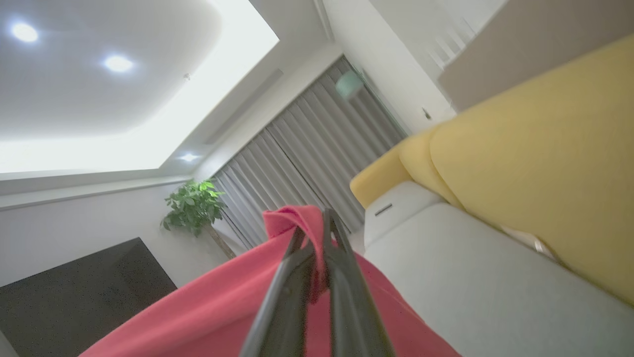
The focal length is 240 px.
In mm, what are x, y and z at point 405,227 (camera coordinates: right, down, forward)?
(453, 146, 1251)

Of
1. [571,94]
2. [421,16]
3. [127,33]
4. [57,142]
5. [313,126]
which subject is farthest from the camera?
[313,126]

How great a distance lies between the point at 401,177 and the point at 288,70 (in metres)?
2.17

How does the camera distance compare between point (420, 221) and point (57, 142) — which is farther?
point (57, 142)

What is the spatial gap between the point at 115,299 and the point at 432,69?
9.717 feet

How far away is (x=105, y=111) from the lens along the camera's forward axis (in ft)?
6.79

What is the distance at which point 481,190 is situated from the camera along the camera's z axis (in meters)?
0.81

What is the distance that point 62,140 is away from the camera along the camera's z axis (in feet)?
6.59

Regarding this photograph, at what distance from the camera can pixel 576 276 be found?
18.10 inches

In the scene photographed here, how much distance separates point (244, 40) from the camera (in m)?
2.38

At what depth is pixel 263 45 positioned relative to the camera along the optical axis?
260.1 centimetres

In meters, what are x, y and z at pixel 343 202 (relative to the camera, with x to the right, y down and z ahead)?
(0.378, 0.048, 3.627)

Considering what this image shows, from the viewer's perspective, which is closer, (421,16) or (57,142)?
(421,16)

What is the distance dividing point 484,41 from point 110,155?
3280 millimetres

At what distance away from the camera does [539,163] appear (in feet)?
1.43

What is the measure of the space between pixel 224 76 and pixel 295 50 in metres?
0.99

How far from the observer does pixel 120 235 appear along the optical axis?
2.48 m
